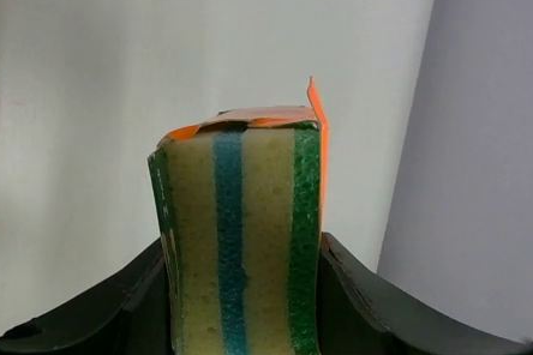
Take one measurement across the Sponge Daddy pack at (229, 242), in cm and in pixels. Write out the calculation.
Physical size ≈ 4.1 cm
Endpoints: (164, 250), (319, 233)
Apparent size = √((319 − 164)² + (250 − 233)²) = 156 px
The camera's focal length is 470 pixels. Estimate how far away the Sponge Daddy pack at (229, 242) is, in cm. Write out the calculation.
Depth = focal length × physical size ÷ apparent size = 470 × 4.1 ÷ 156 = 12.4 cm
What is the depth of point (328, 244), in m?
0.130
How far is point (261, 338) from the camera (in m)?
0.132
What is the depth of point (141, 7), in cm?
35.6
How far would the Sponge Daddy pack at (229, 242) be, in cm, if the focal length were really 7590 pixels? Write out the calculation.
Depth = focal length × physical size ÷ apparent size = 7590 × 4.1 ÷ 156 = 199.5 cm
